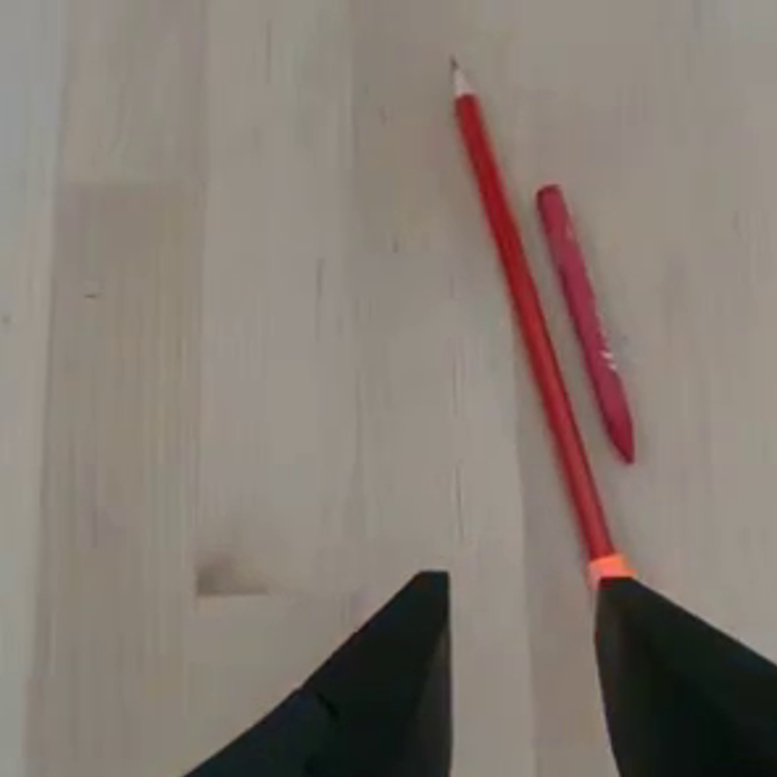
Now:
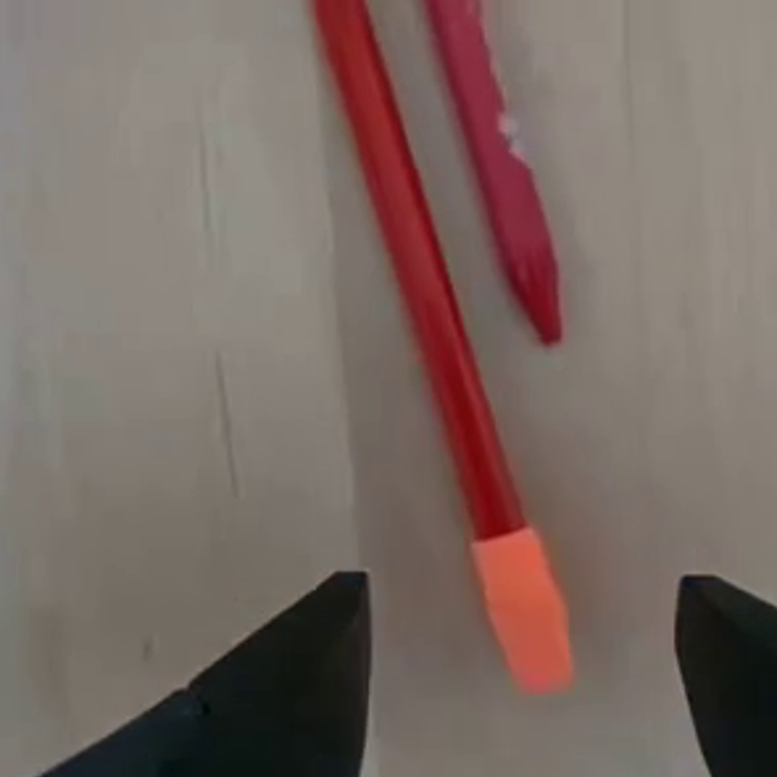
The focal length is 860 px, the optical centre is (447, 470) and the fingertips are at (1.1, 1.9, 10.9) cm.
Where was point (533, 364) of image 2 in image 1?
[621, 474]
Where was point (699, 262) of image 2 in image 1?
[707, 424]
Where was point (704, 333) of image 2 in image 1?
[711, 460]
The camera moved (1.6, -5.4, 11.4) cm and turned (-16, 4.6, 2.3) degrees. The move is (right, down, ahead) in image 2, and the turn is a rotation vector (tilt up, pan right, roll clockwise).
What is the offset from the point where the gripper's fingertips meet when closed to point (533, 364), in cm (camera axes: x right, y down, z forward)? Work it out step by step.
Match in image 1: (621, 474)
Lens distortion: small
Without the rotation = (621, 474) rotated by (16, -4.6, -2.3) degrees = (550, 223)
Shift in y = 223 - 364 = -141 px
Pixels from centre = 223 - 470 = -247 px
Depth = (focal length * move down - pixels from centre * move ahead) / shift = (860 * (-5.4) - (-247) * 11.4) / (-141) = (-4644 - (-2815.8)) / (-141) = -1828.2 / (-141) = 13.0 cm
Right of the camera = (x - centre x) * depth / focal length = (533 - 447) * 13.0 / 860 = 1.3 cm
Down from the camera = (y - centre y) * depth / focal length = (364 - 470) * 13.0 / 860 = -1.6 cm
Offset = (right, down, depth) - fingertips = (1.3, -1.6, 13.0) - (1.1, 1.9, 10.9) = (0.2, -3.5, 2.1) cm
Between the fingers? no
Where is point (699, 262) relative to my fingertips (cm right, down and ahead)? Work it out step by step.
Match in image 1: (707, 424)
Lens distortion: small
Without the rotation = (707, 424) rotated by (16, -4.6, -2.3) degrees = (638, 167)
Shift in y = 167 - 262 = -95 px
Pixels from centre = 167 - 470 = -303 px
Depth = (focal length * move down - pixels from centre * move ahead) / shift = (860 * (-5.4) - (-303) * 11.4) / (-95) = (-4644 - (-3454.2)) / (-95) = -1189.8 / (-95) = 12.5 cm
Right of the camera = (x - centre x) * depth / focal length = (699 - 447) * 12.5 / 860 = 3.7 cm
Down from the camera = (y - centre y) * depth / focal length = (262 - 470) * 12.5 / 860 = -3.0 cm
Offset = (right, down, depth) - fingertips = (3.7, -3.0, 12.5) - (1.1, 1.9, 10.9) = (2.6, -4.9, 1.6) cm
Between the fingers? no
